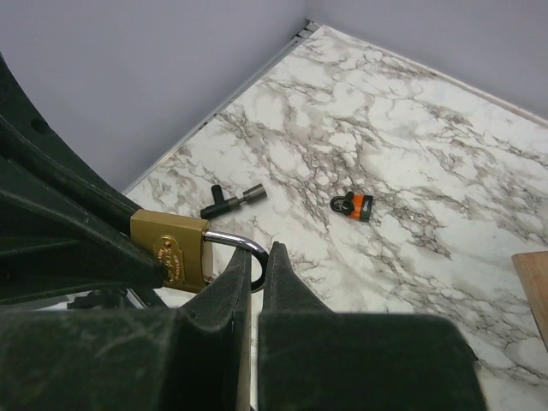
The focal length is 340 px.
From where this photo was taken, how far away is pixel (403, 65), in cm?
73.6 centimetres
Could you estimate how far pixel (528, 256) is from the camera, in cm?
51.2 centimetres
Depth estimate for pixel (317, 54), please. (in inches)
31.1 inches
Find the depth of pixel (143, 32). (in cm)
57.8 centimetres
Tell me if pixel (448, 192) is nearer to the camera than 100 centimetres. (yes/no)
yes
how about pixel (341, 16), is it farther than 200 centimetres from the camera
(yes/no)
no
